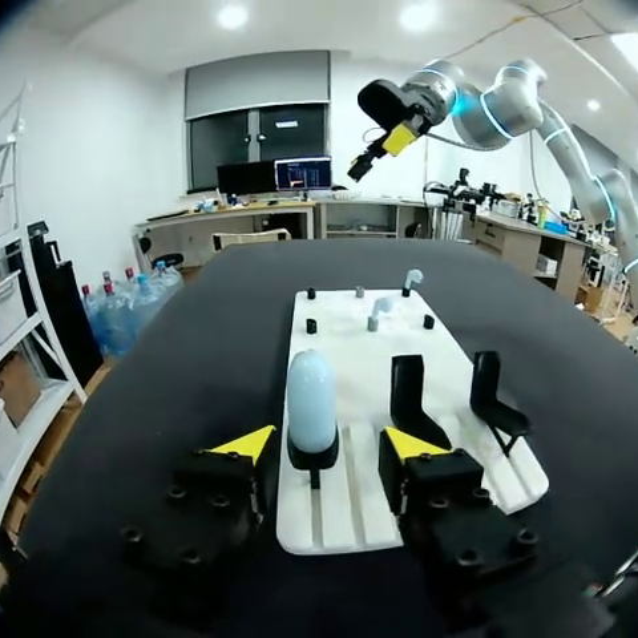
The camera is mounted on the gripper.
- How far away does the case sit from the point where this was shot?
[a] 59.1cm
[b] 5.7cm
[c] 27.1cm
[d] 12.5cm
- d
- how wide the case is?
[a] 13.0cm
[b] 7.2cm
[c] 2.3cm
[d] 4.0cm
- c
